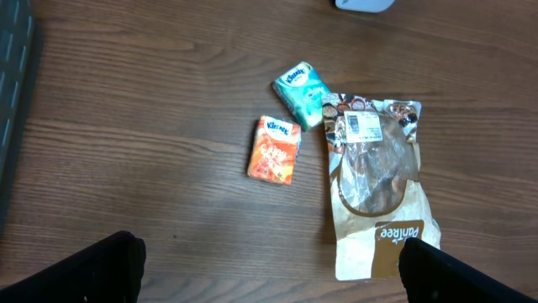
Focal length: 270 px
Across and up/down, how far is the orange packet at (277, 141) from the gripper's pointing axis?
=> 0.4 in right, 2.3 in down
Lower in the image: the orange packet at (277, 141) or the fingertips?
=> the fingertips
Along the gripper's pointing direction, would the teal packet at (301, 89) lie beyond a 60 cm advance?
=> nope
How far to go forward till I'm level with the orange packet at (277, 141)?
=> 8.7 in
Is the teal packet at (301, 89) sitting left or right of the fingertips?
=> right
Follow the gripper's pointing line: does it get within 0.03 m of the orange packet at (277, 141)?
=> nope
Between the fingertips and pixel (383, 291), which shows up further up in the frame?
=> the fingertips
